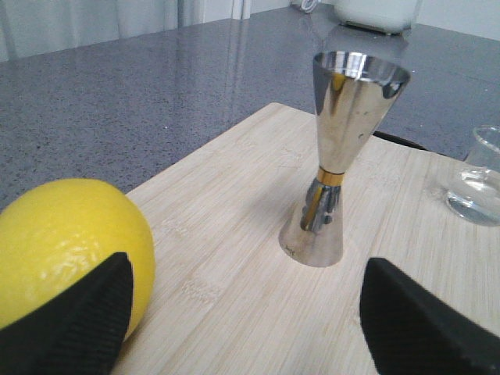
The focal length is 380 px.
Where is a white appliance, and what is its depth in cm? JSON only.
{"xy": [384, 16], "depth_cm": 95.3}
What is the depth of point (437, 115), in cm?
53.4
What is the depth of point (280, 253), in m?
0.235
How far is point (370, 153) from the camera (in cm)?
36.8
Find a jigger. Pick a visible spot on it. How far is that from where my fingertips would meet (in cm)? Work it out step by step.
Where the fingertips would meet: at (249, 281), depth ≈ 11.6 cm
Jigger: at (358, 86), depth ≈ 16.9 cm
Ahead = object depth - fingertip depth = 16.9 - 11.6 = 5.3 cm
Right of the fingertips ≈ 4.7 cm
Down from the fingertips ≈ -7.0 cm
Total distance = √(ahead² + right² + down²) = √(5.3² + 4.7² + (-7.0)²) = 10.0 cm
